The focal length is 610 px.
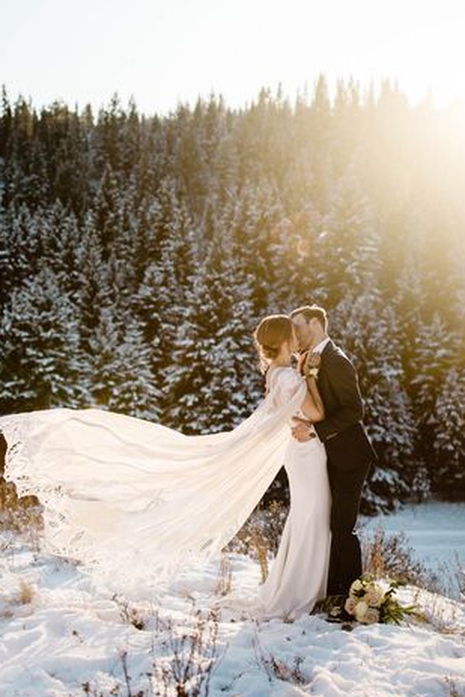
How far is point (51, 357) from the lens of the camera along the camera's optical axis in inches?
1383

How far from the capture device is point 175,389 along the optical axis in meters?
35.7

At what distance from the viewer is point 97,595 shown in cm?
632

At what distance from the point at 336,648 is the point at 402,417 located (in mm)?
30943

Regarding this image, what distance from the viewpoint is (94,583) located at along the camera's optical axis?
660 cm

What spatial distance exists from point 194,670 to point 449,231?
190 feet

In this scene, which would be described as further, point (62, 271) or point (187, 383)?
point (62, 271)

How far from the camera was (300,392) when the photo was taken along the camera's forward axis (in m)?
5.89

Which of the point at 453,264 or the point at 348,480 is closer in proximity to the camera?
the point at 348,480

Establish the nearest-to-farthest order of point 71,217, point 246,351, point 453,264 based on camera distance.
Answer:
point 246,351
point 453,264
point 71,217

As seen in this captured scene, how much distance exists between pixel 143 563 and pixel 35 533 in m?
3.33

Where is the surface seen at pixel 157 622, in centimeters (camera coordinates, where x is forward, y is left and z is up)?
(559, 66, -238)

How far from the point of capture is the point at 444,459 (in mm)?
38199

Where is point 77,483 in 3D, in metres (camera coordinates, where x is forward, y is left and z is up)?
(6.67, 1.65, -1.42)

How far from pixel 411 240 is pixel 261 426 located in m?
51.3

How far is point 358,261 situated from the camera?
4186cm

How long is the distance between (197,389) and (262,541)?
25.3 m

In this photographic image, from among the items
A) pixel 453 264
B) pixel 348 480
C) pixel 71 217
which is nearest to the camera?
pixel 348 480

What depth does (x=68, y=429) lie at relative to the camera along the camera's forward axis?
23.2 ft

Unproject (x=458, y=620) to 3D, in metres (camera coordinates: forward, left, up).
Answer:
(6.53, -2.33, -2.78)

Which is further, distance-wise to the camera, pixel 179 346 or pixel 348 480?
pixel 179 346

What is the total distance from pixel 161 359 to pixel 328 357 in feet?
117

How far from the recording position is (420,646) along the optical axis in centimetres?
535
